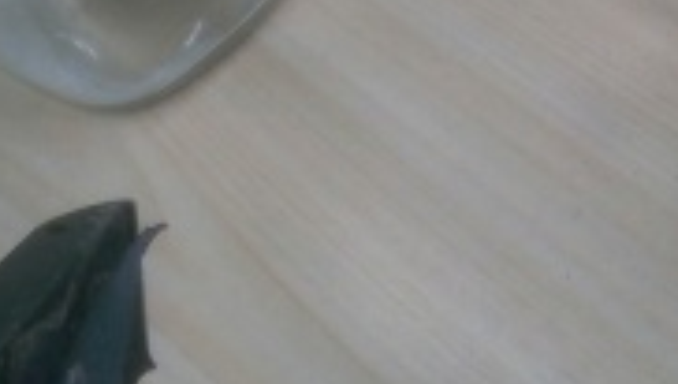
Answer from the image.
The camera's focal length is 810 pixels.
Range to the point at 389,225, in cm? 15.5 centimeters
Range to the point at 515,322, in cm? 14.3 centimeters
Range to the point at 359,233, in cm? 15.4 centimeters
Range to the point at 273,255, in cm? 15.3 centimeters
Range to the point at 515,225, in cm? 15.3 centimeters
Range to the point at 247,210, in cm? 15.9 centimeters
